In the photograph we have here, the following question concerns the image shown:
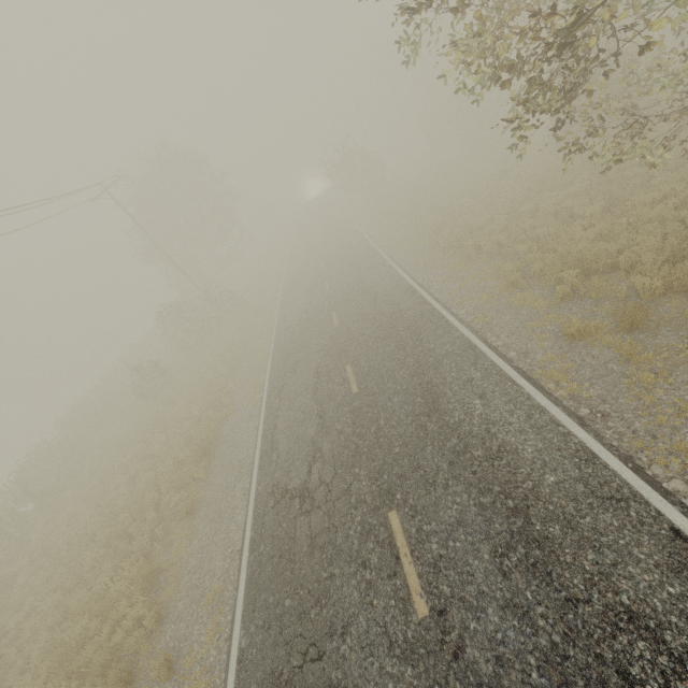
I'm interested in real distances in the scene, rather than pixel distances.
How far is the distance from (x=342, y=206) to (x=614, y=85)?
29.6m

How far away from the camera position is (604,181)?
12305 millimetres

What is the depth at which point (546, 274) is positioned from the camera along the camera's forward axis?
32.1 ft

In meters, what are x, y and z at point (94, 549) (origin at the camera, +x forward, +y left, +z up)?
(11.60, 8.43, -6.94)

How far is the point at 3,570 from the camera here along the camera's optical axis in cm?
1409

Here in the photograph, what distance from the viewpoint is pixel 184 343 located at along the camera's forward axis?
2553cm

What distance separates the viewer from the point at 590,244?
9586 millimetres

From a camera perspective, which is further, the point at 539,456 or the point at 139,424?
the point at 139,424

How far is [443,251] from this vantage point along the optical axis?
15344mm

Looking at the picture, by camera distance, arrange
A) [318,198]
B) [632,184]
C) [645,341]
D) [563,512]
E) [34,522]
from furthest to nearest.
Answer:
[318,198] → [34,522] → [632,184] → [645,341] → [563,512]

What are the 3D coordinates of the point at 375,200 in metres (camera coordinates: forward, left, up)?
(30.23, -2.79, 12.61)

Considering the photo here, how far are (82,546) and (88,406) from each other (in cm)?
1529

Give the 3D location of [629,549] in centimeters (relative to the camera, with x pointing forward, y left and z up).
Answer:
(446, -370, -267)

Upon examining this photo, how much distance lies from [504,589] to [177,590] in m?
7.57

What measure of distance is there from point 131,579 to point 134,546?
0.83 m

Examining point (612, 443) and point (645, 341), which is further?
point (645, 341)

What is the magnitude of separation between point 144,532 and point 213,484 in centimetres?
261

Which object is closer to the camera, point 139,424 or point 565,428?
point 565,428

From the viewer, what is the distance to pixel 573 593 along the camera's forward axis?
438 centimetres

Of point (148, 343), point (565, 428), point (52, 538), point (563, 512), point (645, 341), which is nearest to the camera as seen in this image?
point (563, 512)

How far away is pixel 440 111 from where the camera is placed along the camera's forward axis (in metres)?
34.7
